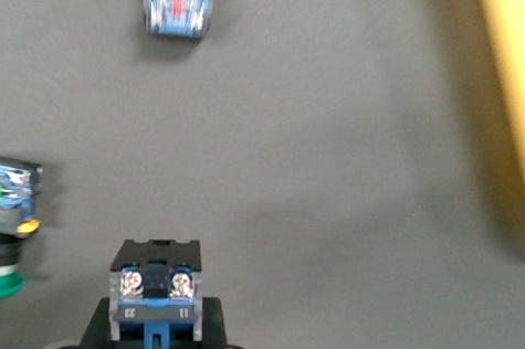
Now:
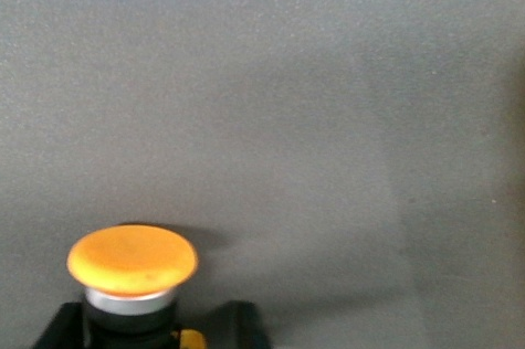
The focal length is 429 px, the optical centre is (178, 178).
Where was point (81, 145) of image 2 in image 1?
out of view
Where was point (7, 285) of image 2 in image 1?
out of view
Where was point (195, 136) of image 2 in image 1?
out of view
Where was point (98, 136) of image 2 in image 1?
out of view
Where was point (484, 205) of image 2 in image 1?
out of view
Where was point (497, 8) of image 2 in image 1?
out of view
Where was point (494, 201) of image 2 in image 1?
out of view
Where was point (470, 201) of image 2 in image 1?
out of view
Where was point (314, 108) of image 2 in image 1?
out of view
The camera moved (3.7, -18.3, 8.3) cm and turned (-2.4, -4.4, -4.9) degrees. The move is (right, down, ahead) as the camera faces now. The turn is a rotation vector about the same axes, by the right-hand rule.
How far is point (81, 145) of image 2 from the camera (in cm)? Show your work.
Same point in image 1: out of view, so can't triangulate
Estimated depth: about 14.9 cm
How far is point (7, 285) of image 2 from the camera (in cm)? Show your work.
Same point in image 1: out of view, so can't triangulate
Estimated depth: about 16.1 cm
